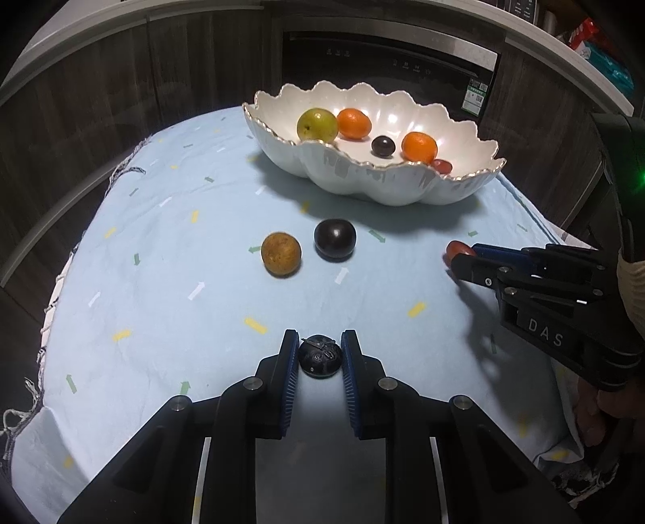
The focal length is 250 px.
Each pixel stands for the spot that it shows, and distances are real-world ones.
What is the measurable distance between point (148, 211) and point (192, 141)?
0.530 ft

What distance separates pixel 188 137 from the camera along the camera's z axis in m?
0.295

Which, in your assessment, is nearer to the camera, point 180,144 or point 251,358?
point 251,358

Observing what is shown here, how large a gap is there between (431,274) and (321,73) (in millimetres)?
674

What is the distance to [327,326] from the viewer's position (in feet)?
0.457

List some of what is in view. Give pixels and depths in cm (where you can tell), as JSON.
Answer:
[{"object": "light blue cloth", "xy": [161, 250], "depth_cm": 16.5}, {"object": "tan-brown round fruit", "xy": [281, 254], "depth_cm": 14.8}, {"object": "sleeve cuff", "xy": [633, 282]}, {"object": "dark plum-like fruit", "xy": [335, 238], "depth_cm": 15.9}, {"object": "small dark wrinkled fruit", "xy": [320, 357], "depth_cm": 11.2}]

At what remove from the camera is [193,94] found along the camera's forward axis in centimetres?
45.3

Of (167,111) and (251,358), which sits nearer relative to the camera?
(251,358)

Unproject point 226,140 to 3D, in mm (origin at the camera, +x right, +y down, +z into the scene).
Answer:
(-125, -181, 285)

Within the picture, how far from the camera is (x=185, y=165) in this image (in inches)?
9.59

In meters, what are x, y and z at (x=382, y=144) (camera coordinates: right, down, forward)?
(0.073, -0.146, 0.247)

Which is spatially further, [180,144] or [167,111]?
[167,111]

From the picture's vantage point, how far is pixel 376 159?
0.255m

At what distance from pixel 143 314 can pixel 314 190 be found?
0.176 m

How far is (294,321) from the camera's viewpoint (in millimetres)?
140

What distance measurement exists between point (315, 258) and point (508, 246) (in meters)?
0.193

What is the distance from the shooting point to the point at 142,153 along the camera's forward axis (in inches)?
10.32

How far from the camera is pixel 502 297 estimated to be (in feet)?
0.311
